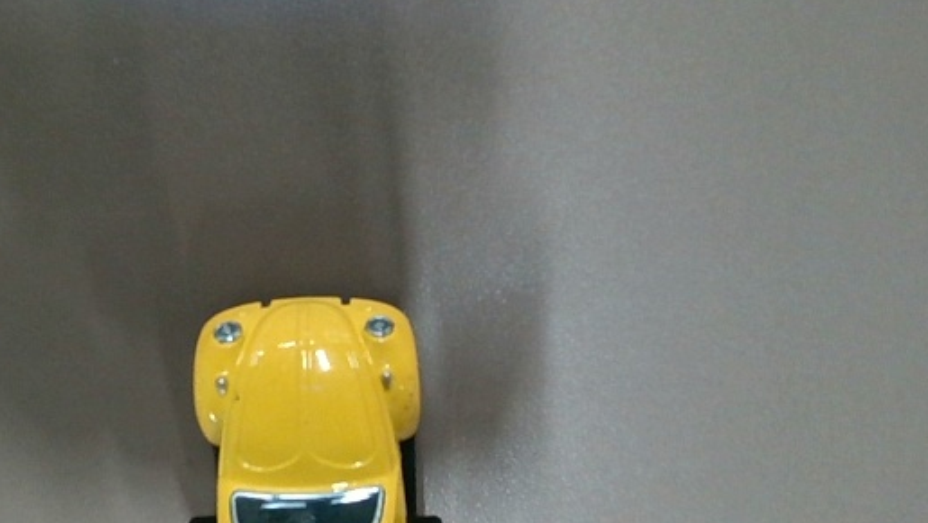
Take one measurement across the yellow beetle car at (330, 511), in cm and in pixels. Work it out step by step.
Actual size ≈ 3.6 cm
Edges: (217, 511), (406, 511)
Size in pixels = 406 - 217 = 189 px
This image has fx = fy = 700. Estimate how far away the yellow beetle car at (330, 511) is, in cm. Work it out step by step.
Depth = focal length * actual size / size in pixels = 700 * 3.6 / 189 = 13.3 cm
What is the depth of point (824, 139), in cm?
15.4
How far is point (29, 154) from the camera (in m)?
0.151
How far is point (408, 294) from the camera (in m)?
0.158
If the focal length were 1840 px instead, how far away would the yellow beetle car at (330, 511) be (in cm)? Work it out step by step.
Depth = focal length * actual size / size in pixels = 1840 * 3.6 / 189 = 35.0 cm
